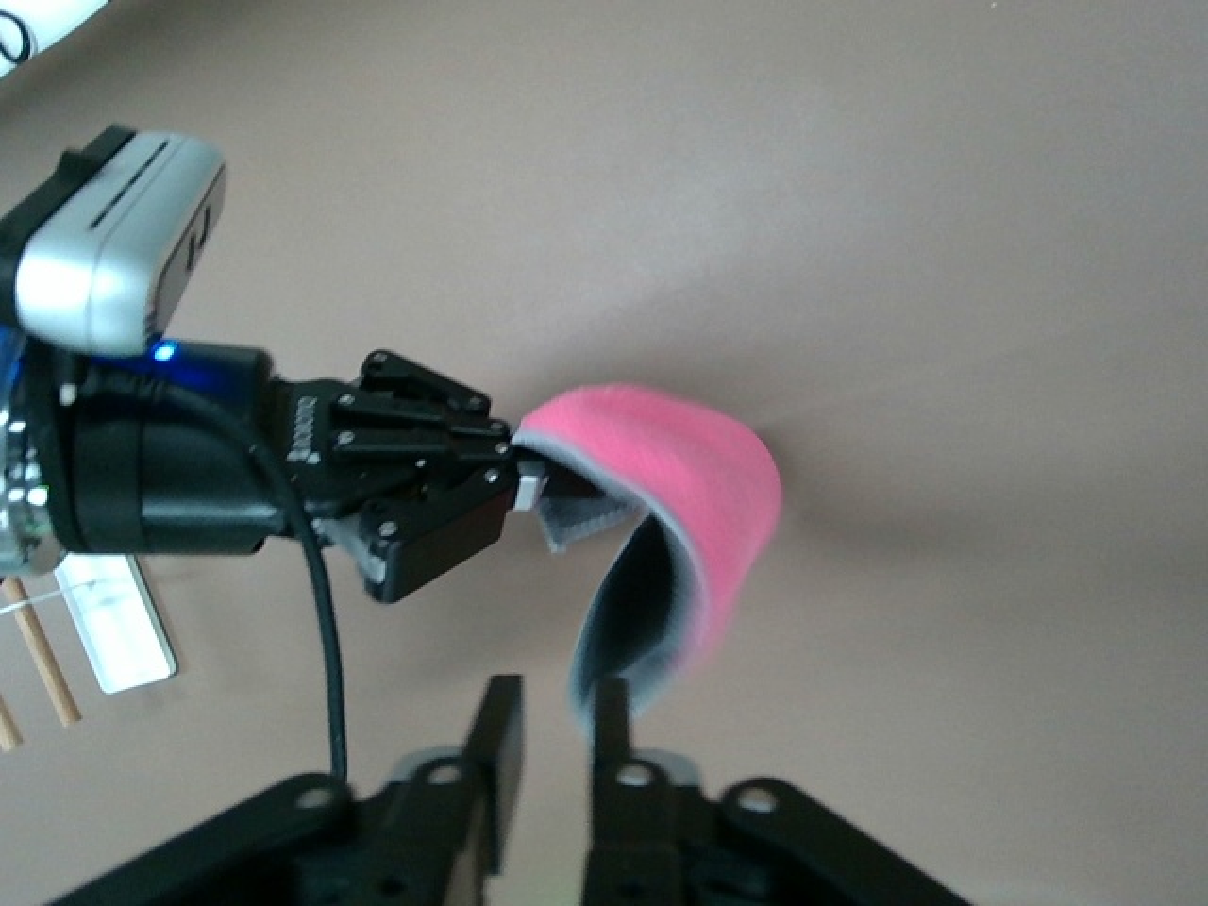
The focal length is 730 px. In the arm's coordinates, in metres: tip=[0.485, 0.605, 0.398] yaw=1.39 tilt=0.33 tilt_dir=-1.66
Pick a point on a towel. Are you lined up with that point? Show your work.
Towel: at (671, 521)
Where the gripper would land: (699, 544)
Offset right in the image ~ -0.012 m
Offset up in the image ~ 0.009 m
Image right, in the arm's axes = (cos(yaw), sin(yaw)) = (cos(1.39), sin(1.39)) = (0.180, 0.984)
Image up, in the arm's axes = (-sin(yaw), cos(yaw)) = (-0.984, 0.180)
Move = offset right * image right + offset up * image up = -0.012 * (0.180, 0.984) + 0.009 * (-0.984, 0.180) = (-0.011, -0.010) m
New position = tip + move = (0.485, 0.605) + (-0.011, -0.010) = (0.474, 0.595) m
Distance to move = sqrt((-0.011)**2 + (-0.010)**2) = 0.015 m
Lined up (within 0.02 m)? 0.015 < 0.02, so yes
